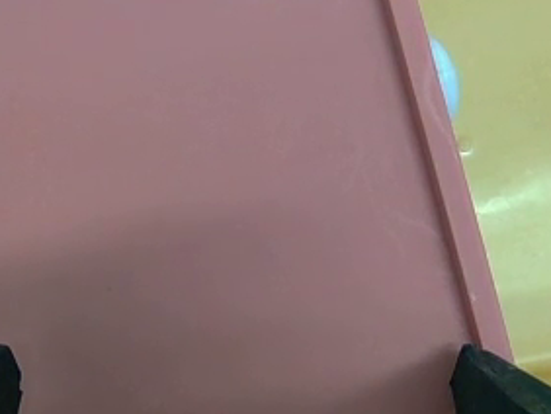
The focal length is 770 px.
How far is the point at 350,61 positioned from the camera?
159 mm

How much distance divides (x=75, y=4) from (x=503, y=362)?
114mm

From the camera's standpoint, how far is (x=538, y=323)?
11.86 inches

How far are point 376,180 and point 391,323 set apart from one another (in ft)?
0.095

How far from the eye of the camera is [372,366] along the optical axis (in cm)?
15.0

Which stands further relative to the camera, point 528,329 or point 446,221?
point 528,329

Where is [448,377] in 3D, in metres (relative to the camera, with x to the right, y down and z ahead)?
(0.034, 0.034, 0.149)

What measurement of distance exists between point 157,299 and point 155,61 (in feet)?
0.164

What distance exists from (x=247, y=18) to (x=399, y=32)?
0.031 meters

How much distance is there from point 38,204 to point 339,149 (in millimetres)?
64

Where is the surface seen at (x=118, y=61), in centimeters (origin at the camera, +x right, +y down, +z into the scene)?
(-3.3, -3.1, 16.4)

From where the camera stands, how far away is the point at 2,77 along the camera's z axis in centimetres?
16.7

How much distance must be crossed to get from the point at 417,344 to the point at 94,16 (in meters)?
0.096

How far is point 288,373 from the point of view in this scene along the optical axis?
0.152 m

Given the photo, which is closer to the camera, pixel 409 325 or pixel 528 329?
pixel 409 325

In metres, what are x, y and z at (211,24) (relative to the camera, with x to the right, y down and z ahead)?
(-0.013, -0.038, 0.163)

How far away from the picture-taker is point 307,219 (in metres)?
0.156

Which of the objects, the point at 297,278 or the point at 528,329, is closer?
the point at 297,278

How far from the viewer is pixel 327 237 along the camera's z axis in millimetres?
155

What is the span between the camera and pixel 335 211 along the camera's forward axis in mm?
155

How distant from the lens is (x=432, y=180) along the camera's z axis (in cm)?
15.4
